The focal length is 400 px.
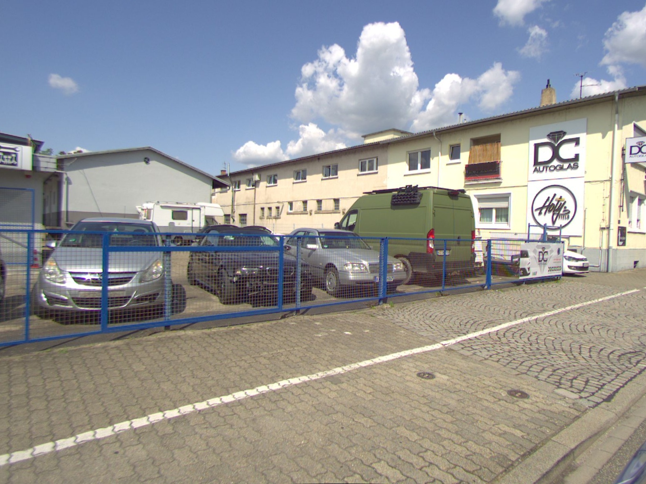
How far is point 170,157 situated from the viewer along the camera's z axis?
1293 inches

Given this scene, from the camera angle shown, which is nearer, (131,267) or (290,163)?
(131,267)

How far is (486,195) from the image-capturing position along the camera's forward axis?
20.9 metres

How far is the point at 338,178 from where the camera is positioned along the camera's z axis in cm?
3054

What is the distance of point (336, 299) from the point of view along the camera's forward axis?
26.4 ft

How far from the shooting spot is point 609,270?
16.4 m

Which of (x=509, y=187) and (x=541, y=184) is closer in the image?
(x=541, y=184)

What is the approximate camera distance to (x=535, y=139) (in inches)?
737

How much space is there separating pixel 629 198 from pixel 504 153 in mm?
5789

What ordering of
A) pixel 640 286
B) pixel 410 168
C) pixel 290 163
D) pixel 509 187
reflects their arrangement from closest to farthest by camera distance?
pixel 640 286 → pixel 509 187 → pixel 410 168 → pixel 290 163

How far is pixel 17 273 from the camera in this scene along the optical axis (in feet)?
13.9

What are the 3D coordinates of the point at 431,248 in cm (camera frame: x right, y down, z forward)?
(274, 15, 996)

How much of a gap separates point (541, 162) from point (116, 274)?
18945 millimetres

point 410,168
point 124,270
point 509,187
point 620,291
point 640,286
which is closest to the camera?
point 124,270

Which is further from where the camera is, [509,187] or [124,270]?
[509,187]

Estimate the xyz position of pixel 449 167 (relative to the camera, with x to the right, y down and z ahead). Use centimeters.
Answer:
(727, -413, 2261)

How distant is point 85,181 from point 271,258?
2908 centimetres

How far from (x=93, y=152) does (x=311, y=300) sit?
2798cm

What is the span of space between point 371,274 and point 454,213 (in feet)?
12.1

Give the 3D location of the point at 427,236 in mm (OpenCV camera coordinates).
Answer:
(2209, -100, 8378)

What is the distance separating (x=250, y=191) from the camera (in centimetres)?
4153

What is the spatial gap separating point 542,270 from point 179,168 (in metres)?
29.4

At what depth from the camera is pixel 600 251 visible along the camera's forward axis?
654 inches
